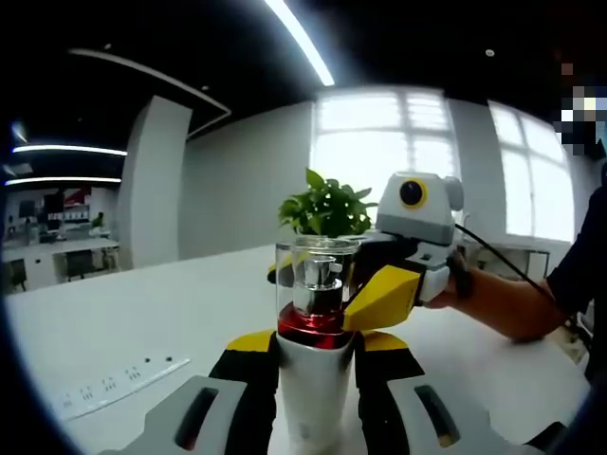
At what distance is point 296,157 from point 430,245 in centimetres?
244.0

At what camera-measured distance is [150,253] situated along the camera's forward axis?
1.788 m

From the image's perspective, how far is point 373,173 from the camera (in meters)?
2.101

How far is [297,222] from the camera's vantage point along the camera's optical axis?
29.81 inches

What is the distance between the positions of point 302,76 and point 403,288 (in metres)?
2.871

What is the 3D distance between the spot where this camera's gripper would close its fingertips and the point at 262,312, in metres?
0.282

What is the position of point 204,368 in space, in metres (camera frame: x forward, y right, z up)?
(0.185, -0.135, -0.160)

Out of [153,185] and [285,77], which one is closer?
[153,185]

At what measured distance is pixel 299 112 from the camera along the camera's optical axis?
2.319 m

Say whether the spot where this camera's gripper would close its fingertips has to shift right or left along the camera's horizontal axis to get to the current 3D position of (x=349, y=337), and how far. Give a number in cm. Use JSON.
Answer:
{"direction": "right", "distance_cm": 2.0}

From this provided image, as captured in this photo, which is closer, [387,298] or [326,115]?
[387,298]

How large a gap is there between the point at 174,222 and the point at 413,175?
2.681 metres

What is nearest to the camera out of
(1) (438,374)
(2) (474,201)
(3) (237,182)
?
(1) (438,374)

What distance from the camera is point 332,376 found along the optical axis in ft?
0.271

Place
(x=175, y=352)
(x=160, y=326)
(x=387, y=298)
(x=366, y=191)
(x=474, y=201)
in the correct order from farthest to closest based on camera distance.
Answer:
(x=474, y=201) → (x=366, y=191) → (x=160, y=326) → (x=175, y=352) → (x=387, y=298)

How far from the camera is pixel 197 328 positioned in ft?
0.905

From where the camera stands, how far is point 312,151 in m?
2.284

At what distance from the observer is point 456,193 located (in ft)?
0.534

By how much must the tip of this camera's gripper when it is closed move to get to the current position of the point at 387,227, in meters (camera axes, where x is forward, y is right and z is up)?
(0.072, 0.079, 0.062)

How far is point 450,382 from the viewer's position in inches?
5.89

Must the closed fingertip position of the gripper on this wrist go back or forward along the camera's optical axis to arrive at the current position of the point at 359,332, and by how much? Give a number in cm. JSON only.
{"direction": "back", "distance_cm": 2.7}

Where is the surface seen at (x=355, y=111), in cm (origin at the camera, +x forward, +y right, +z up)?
(211.0, 52.5, 160.1)

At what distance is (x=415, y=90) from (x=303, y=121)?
1574 millimetres

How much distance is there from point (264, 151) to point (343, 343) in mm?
2812

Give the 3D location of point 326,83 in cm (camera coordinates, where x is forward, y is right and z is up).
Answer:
(181.6, 15.7, 180.2)

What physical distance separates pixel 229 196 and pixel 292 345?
9.759ft

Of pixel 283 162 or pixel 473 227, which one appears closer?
pixel 473 227
